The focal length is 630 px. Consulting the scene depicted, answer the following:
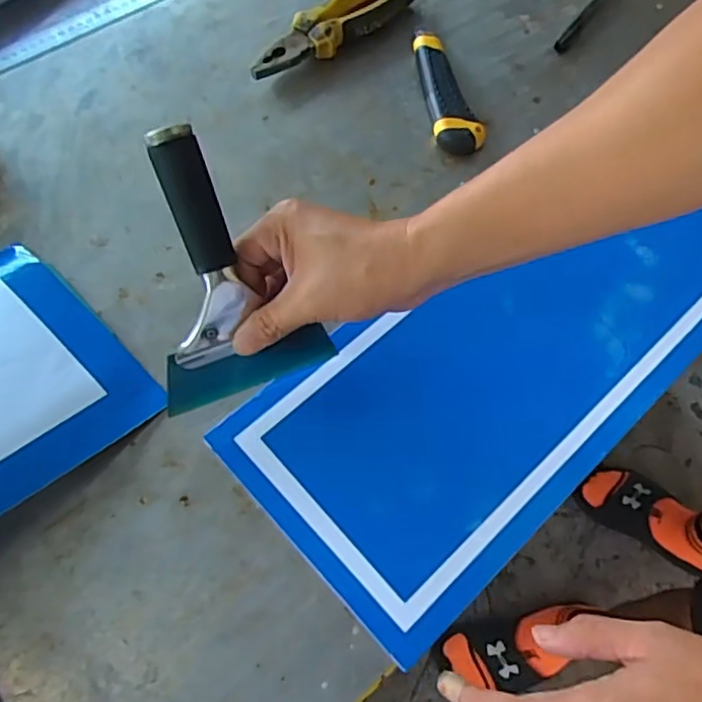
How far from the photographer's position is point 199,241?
0.381 meters

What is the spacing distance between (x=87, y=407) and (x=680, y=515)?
1.032m

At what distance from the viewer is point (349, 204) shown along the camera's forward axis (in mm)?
539

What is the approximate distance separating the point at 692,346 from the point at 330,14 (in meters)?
0.440

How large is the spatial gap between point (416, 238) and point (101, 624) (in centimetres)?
30.4

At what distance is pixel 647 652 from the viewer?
32.4cm

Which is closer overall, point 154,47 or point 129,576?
point 129,576

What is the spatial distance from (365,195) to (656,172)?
10.41 inches

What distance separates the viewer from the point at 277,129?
572 mm

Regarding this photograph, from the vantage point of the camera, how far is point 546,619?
102.0 cm

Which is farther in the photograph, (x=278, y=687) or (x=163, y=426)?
(x=163, y=426)

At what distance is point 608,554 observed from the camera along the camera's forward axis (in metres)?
1.144

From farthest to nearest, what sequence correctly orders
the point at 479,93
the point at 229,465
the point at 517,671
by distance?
the point at 517,671 → the point at 479,93 → the point at 229,465

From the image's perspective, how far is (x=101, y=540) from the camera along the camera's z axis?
41.2 centimetres

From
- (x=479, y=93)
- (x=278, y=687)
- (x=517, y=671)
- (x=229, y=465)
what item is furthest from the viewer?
(x=517, y=671)

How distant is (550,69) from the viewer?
60.8cm

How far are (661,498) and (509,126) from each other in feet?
2.719

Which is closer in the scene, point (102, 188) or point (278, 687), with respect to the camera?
point (278, 687)

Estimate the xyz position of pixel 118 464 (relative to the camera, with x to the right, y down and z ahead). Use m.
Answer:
(-0.161, 0.078, 0.436)

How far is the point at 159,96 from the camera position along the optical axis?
581 millimetres

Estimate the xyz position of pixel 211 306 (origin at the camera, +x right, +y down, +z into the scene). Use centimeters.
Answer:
(-8.8, -2.8, 39.6)

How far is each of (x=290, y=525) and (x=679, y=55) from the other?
34.7 centimetres

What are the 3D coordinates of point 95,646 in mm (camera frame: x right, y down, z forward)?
(-156, 181, 385)
